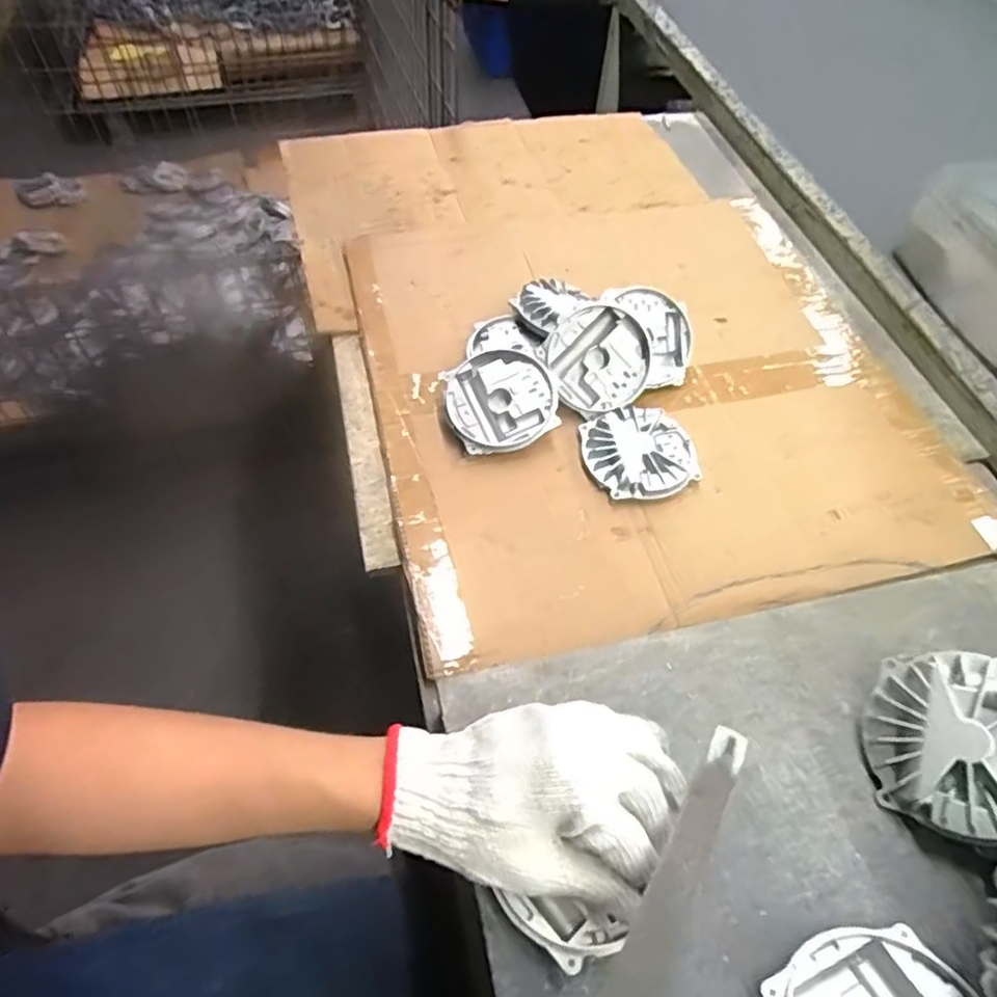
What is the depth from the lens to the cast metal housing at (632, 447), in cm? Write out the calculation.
Edge pixels: (580, 452), (696, 453)
True span across the line of sight ≈ 11.5 cm
Span in the image = √((696 - 580)² + (453 - 452)²) = 116 px
Focal length ≈ 660 px
Distance from the camera = focal length × true span / span in the image = 660 × 11.5 / 116 = 65.4 cm
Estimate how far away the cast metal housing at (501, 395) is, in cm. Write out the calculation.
Edge pixels: (443, 400), (559, 400)
True span across the line of sight ≈ 11.6 cm
Span in the image = 559 - 443 = 116 px
Distance from the camera = focal length × true span / span in the image = 660 × 11.6 / 116 = 66.0 cm
